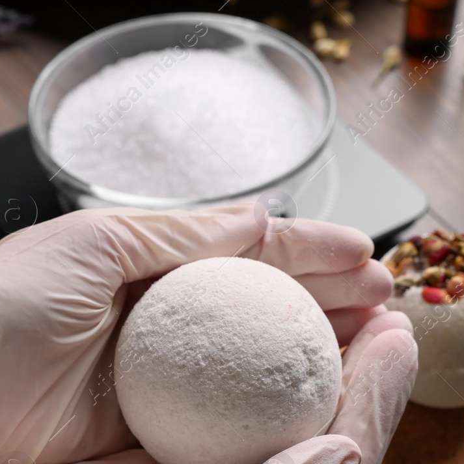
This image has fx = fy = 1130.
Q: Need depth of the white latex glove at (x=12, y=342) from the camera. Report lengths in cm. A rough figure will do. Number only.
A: 37
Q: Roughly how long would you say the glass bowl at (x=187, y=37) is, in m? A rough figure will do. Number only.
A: 0.13
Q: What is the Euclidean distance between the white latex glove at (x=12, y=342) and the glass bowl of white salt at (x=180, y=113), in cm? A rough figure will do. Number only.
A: 14
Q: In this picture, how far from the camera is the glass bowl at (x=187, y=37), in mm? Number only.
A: 495
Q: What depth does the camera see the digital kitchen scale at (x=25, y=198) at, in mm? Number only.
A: 476
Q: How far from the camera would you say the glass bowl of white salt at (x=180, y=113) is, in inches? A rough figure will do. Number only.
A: 18
